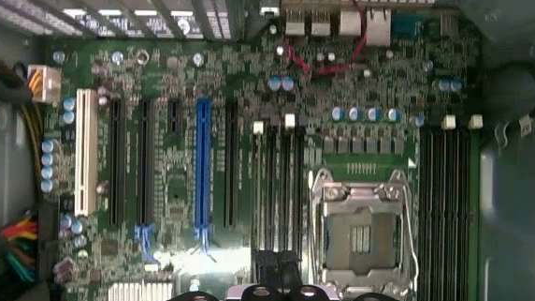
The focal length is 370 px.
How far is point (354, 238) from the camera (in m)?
0.269
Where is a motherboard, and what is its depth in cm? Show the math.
Position in the image: (195, 155)
Endpoints: (44, 191), (420, 158)
Size in the image = sqrt((420 - 44)^2 + (191 - 158)^2) = 377 px
Actual size ≈ 27.3 cm
Distance = focal length * actual size / size in the image = 370 * 27.3 / 377 = 26.8 cm
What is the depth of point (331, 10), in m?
0.251
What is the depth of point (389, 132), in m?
0.273
